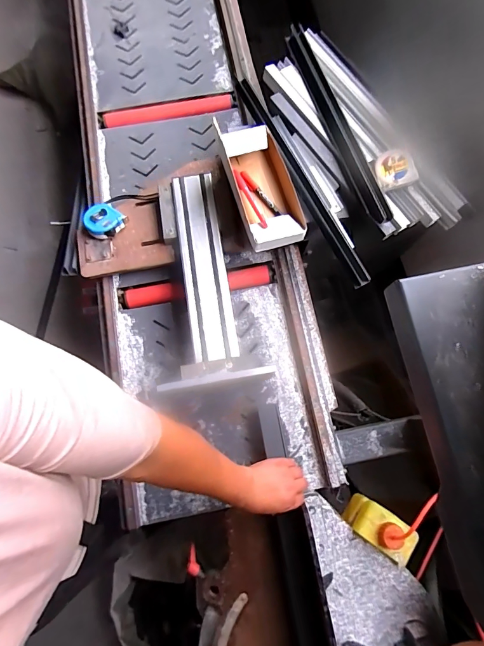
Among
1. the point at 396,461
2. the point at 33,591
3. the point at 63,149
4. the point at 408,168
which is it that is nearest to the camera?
the point at 33,591

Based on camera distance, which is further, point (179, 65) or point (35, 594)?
point (179, 65)

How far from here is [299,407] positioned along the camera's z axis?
693mm

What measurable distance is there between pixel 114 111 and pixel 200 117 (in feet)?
0.677

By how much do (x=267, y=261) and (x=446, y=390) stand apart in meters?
0.559

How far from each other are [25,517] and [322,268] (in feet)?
3.013

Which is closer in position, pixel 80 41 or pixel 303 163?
pixel 303 163

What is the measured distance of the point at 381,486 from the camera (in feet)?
3.595

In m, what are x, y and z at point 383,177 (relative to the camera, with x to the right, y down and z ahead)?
(0.244, -0.250, 0.626)

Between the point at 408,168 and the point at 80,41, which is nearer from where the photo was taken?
the point at 408,168

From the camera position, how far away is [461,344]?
0.235 metres

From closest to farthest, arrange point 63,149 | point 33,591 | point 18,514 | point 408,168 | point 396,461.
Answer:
point 18,514 → point 33,591 → point 408,168 → point 396,461 → point 63,149

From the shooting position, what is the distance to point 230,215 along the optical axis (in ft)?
2.413

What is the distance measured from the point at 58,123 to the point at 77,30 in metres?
0.891

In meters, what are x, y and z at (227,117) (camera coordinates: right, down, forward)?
(-0.035, -0.477, 0.849)

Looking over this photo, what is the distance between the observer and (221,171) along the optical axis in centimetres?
74.5

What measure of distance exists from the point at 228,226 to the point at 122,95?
462 mm

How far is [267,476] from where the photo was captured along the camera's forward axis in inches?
22.10

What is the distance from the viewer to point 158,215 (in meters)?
0.743

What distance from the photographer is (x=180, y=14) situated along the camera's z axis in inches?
36.12

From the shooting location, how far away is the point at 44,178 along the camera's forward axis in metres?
1.862

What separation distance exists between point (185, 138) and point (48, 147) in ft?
4.156

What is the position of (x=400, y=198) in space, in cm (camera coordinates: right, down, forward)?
(28.3, -22.2, 65.1)
